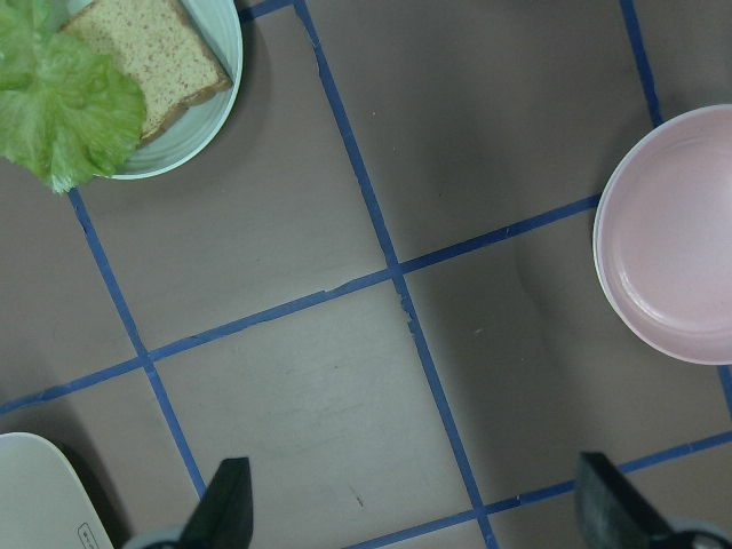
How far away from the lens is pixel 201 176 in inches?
17.90

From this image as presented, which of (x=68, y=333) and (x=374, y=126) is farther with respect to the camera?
(x=68, y=333)

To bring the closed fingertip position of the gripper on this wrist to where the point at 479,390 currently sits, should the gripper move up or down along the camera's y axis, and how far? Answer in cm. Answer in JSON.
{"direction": "down", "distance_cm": 4.4}

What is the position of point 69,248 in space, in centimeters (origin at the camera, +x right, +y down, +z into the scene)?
(-26.6, -2.5, 47.1)

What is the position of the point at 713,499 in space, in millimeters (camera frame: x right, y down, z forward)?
(313, 202, 479)

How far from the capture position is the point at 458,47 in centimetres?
42.8

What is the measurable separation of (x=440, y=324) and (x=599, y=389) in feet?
0.499

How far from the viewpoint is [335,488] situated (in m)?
0.493

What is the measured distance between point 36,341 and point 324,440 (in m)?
0.280

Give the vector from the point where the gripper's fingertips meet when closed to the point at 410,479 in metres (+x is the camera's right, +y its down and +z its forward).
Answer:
(0.025, 0.129, 0.328)

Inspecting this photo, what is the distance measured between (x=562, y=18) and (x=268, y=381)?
392 mm

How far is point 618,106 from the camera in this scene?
0.430m

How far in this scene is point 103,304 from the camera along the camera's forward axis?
47.8cm

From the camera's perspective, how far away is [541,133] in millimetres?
436

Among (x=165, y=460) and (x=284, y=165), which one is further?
(x=165, y=460)

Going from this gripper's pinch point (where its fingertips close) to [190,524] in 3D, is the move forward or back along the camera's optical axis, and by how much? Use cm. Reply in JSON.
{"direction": "back", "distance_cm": 4.7}

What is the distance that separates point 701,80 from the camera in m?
0.423

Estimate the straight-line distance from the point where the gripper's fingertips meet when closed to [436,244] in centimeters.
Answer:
31.0

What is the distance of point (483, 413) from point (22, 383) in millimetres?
427

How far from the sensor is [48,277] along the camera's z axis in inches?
18.75

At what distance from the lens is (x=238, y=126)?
44.7cm

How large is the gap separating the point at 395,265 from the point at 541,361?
0.154 metres

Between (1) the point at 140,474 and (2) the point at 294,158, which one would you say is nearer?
(2) the point at 294,158

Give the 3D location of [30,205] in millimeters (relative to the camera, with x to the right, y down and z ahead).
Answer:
(-299, -63, 466)

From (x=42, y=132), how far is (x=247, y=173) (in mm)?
159
